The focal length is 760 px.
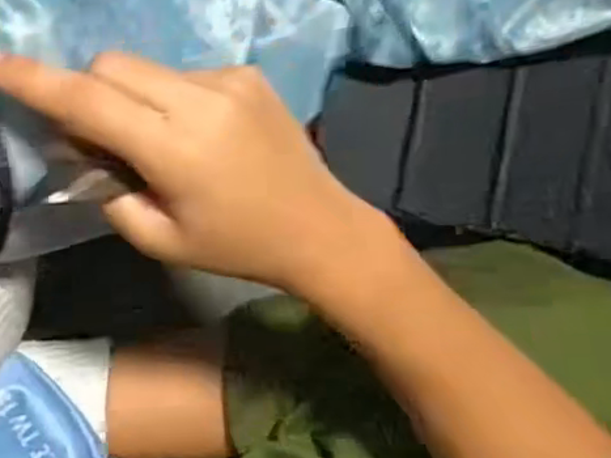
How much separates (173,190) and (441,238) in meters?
0.253

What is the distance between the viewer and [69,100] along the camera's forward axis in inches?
9.89

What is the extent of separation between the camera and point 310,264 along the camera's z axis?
289 millimetres

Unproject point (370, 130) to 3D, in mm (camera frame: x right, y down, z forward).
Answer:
(35, -58, 461)

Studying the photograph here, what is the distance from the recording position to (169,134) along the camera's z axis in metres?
0.258

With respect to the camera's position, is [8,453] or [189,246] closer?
[189,246]

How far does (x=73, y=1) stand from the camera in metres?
0.285

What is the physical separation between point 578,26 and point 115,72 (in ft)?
1.010

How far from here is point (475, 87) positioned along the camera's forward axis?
0.477m

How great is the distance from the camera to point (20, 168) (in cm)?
28.1

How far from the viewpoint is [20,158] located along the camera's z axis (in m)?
0.280

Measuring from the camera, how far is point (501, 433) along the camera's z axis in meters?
0.321

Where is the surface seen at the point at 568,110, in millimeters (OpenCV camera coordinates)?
(155, -74, 509)

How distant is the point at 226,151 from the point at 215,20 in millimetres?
157

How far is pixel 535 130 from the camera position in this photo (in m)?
0.502

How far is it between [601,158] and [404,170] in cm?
13.4

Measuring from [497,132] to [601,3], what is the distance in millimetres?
89

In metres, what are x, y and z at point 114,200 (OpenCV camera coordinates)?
(-0.071, -0.010, 0.273)

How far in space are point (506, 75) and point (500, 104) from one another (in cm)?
1.7
